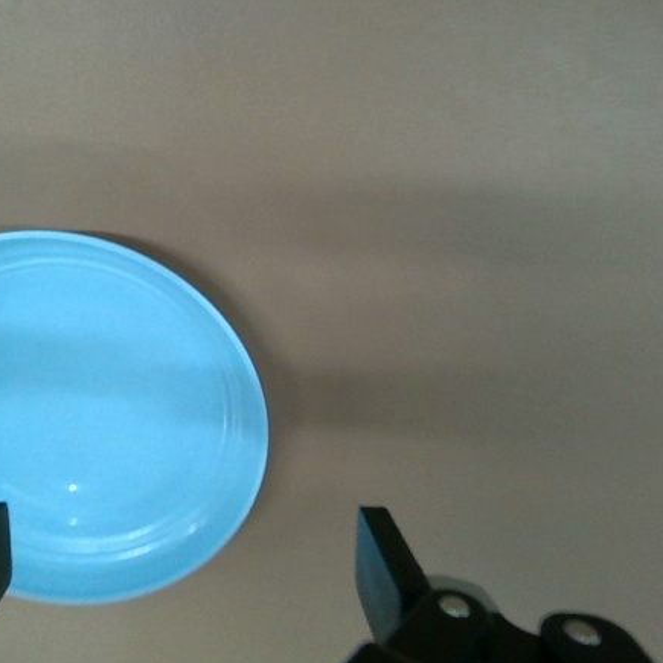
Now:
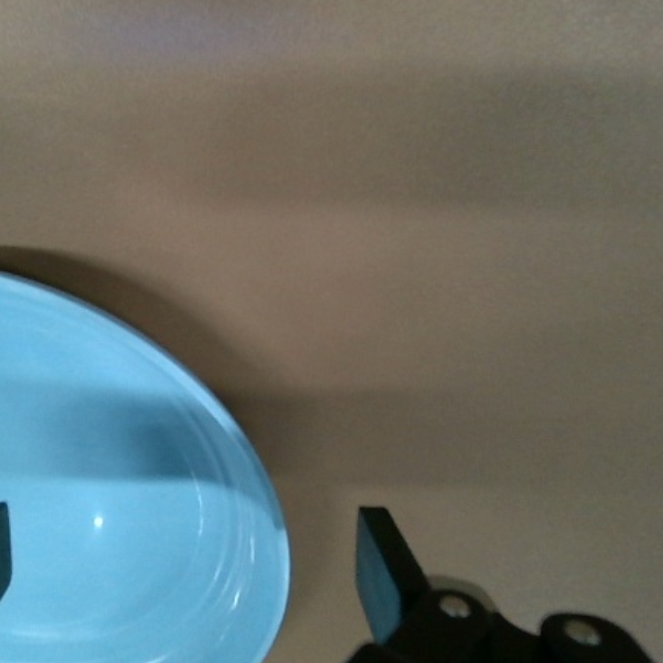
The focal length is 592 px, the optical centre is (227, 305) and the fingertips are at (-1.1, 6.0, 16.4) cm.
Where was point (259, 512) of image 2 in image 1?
[253, 439]
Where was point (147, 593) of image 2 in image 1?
[163, 491]
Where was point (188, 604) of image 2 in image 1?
[189, 501]
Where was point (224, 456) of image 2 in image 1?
[242, 402]
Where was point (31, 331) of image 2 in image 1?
[121, 294]
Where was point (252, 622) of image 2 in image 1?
[224, 516]
